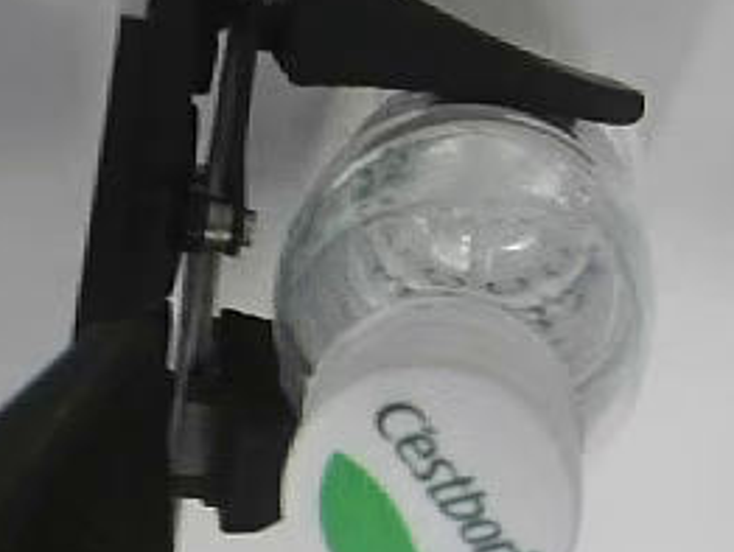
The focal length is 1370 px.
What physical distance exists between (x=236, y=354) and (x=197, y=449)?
0.02 metres

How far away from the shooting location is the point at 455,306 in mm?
157

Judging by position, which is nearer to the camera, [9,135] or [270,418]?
[9,135]

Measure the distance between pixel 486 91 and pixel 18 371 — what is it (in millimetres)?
103

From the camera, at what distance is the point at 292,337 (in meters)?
0.21

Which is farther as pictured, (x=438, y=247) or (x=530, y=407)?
(x=438, y=247)

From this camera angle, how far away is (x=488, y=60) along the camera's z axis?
0.23 m

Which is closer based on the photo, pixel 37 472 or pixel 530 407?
pixel 37 472

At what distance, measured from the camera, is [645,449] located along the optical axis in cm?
32.1

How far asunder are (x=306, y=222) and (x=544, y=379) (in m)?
0.07

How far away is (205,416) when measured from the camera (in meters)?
0.25

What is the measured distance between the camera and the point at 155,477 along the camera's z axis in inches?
4.65

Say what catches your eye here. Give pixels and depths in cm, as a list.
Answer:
- cap [435, 497]: 14.6 cm

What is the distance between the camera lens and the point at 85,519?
0.334ft

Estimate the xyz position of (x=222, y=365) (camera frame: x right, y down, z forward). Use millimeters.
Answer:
(-26, 16, 259)

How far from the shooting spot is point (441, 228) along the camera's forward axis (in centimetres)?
20.3

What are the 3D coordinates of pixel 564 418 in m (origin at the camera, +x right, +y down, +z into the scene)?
(0.021, 0.015, 0.147)

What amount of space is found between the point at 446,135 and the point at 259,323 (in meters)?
0.08
